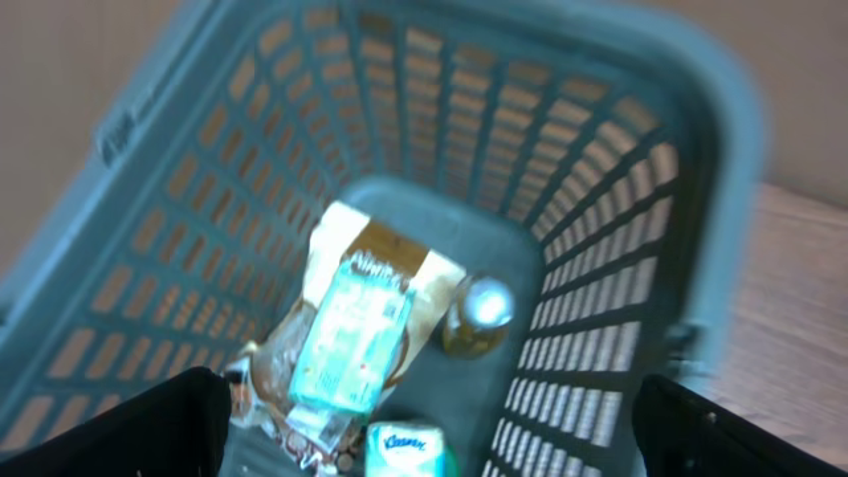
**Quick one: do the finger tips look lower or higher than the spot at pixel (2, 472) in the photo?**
higher

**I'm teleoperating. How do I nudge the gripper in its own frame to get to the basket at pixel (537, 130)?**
right 3.1 inches, up 0.3 inches and forward 9.4 inches

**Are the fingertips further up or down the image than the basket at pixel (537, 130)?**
down

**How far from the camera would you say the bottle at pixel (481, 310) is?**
about 10.3 inches

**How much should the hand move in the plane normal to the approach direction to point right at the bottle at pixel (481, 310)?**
right 1.4 inches and down 3.2 inches

